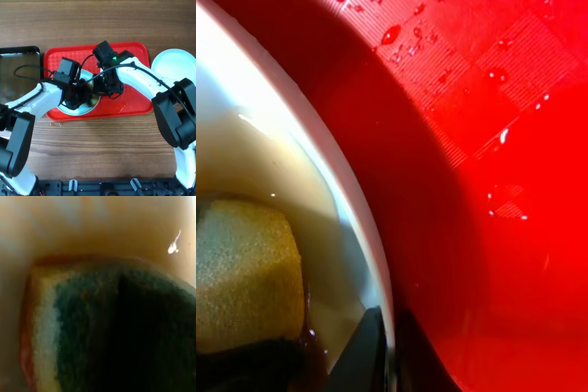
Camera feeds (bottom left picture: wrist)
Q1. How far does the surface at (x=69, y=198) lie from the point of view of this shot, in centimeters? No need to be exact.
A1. 7cm, roughly.

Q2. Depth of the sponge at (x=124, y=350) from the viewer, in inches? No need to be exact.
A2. It's roughly 3in from the lens.

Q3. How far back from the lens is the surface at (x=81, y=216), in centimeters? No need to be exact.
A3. Close to 7cm.

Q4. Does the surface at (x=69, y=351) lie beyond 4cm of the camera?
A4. Yes.

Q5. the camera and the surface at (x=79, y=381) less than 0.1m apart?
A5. Yes.

